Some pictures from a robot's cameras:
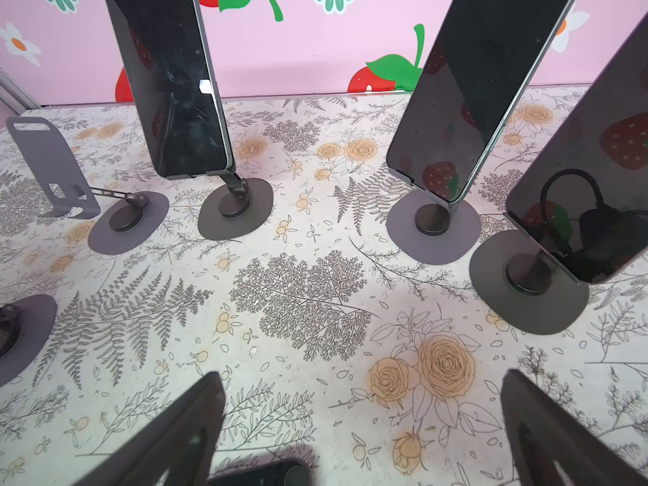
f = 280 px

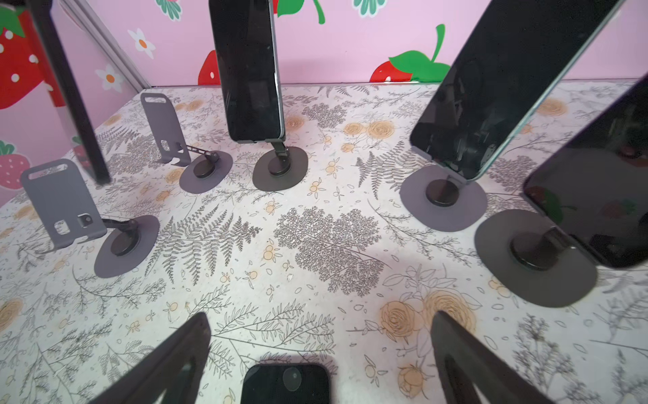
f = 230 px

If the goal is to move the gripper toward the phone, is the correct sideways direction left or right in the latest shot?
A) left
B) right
B)
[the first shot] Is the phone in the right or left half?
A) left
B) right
A)
